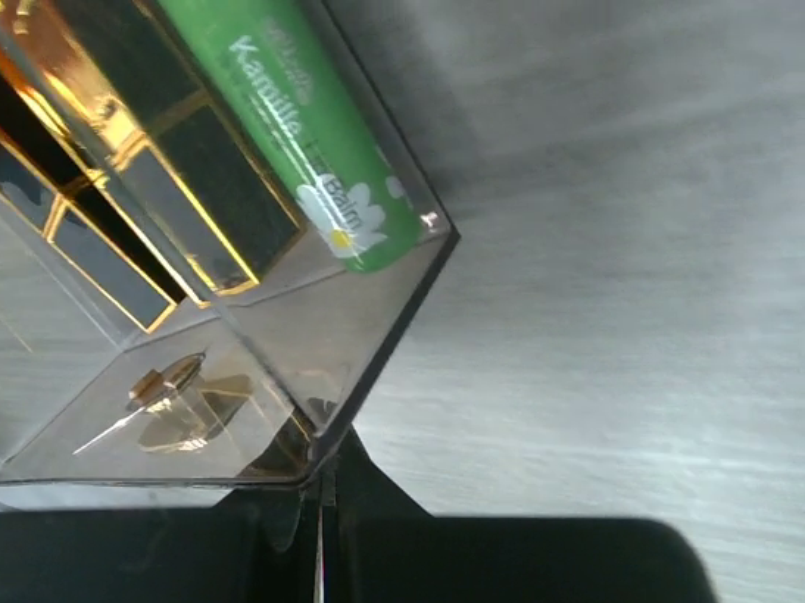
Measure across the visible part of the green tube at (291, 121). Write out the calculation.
Physical size ≈ 2.0 cm
Opposite edges: (256, 145), (343, 87)
Apparent size = sqrt((343 - 256)^2 + (145 - 87)^2) = 105 px
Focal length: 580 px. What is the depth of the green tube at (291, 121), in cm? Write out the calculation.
Depth = focal length * physical size / apparent size = 580 * 2.0 / 105 = 11.0 cm
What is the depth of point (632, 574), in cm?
3.3
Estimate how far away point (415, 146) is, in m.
0.119
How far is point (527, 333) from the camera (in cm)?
13.7
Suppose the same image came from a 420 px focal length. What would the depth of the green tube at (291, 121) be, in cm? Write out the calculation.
Depth = focal length * physical size / apparent size = 420 * 2.0 / 105 = 8.0 cm
